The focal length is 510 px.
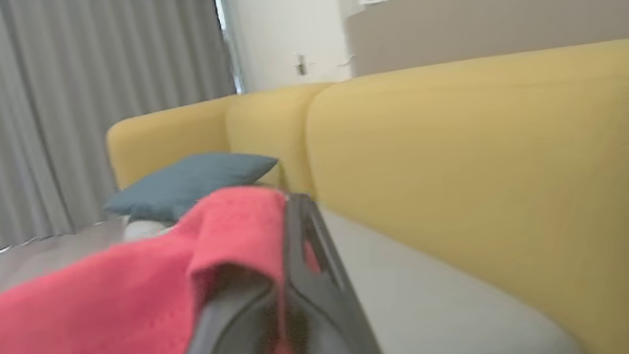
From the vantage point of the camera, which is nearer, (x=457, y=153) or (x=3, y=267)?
(x=457, y=153)

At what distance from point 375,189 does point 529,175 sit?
524 mm

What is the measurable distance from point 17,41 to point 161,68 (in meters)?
0.950

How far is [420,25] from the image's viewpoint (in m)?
1.479

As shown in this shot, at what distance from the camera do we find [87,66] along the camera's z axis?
3373mm

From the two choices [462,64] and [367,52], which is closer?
[462,64]

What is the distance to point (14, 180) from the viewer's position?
128.54 inches

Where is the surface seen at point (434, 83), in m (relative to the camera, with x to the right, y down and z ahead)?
(0.233, -0.183, 1.011)

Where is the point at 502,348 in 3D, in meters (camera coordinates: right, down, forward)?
(0.238, 0.218, 0.670)

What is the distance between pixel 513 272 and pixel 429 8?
0.841 m

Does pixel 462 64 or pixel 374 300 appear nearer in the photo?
pixel 374 300

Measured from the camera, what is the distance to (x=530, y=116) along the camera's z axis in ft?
2.454

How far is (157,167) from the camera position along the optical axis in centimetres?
275.6

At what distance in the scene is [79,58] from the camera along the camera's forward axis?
3348 mm

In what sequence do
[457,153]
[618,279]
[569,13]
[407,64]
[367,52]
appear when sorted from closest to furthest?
1. [618,279]
2. [457,153]
3. [569,13]
4. [407,64]
5. [367,52]

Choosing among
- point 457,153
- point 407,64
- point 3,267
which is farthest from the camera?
point 3,267

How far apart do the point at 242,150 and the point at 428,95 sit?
160.9 cm

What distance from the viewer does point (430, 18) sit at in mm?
1423

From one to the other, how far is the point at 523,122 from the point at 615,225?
0.189 m

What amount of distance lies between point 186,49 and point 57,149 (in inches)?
44.62

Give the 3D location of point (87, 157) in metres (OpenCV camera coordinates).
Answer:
(-1.573, -0.135, 3.435)

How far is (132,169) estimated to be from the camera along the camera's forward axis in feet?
8.997

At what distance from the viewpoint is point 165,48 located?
3.542 m
